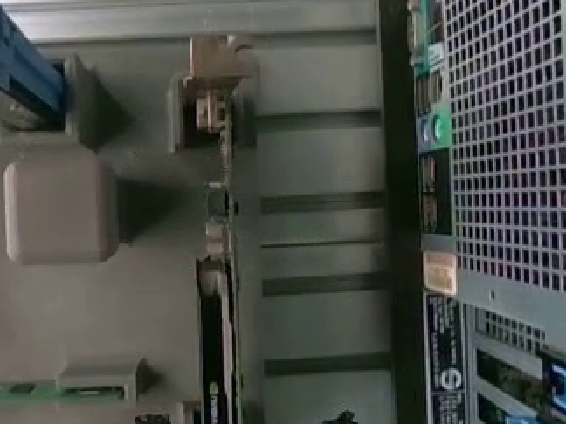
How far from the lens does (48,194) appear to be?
0.180 m

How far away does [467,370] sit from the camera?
329mm

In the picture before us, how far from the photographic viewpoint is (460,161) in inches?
10.95

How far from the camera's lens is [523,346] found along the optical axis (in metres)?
0.242

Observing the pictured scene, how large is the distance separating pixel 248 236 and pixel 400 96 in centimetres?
9.6

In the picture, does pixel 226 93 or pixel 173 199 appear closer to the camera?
pixel 226 93

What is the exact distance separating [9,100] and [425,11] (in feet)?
0.591

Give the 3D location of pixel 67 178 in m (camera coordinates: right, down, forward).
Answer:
(-0.058, -0.009, 0.181)

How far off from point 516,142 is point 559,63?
3.6 centimetres

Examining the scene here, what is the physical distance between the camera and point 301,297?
0.337 meters

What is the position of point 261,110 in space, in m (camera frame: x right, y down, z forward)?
(-0.011, -0.049, 0.334)

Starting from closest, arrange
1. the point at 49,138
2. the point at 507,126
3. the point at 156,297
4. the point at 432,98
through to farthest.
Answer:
the point at 507,126
the point at 49,138
the point at 432,98
the point at 156,297

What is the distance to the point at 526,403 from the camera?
0.255 m

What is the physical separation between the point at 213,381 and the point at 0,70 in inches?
5.16

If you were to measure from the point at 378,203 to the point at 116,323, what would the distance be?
0.139m

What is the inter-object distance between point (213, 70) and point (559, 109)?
0.100 m

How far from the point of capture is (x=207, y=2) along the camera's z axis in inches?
13.01

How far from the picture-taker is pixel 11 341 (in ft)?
1.026

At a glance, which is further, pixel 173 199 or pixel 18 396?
pixel 173 199

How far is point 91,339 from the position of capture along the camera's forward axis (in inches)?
12.56

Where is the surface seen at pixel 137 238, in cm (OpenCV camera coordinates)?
(-6.9, 1.2, 32.2)

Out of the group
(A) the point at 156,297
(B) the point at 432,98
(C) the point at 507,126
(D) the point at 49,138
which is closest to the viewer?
(C) the point at 507,126

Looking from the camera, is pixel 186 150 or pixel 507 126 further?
pixel 186 150
